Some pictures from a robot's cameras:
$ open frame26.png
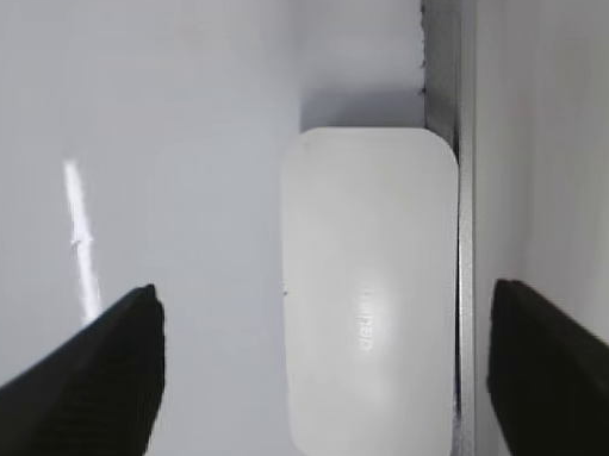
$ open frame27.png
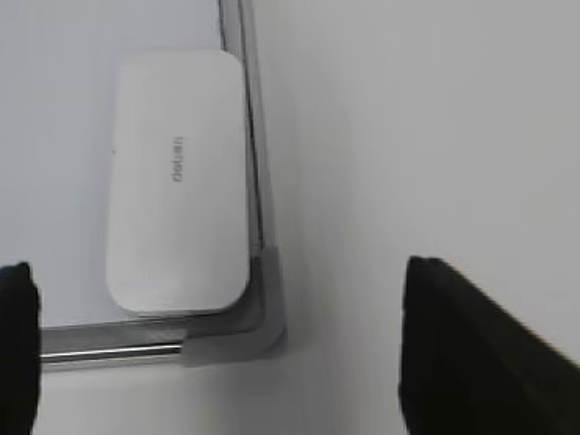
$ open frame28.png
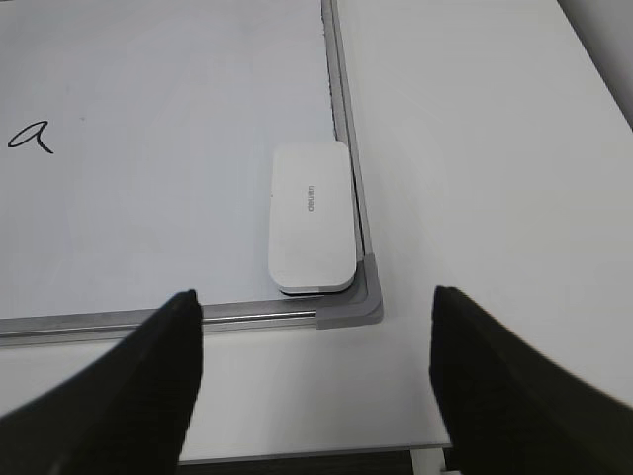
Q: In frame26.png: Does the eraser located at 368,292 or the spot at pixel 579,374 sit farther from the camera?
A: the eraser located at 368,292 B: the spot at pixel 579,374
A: A
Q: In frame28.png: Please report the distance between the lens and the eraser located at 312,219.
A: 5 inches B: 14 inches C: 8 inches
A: B
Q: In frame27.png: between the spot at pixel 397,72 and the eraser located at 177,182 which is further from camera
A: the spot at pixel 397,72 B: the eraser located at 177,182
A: A
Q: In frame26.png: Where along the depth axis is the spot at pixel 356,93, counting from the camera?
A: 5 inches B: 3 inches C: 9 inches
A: C
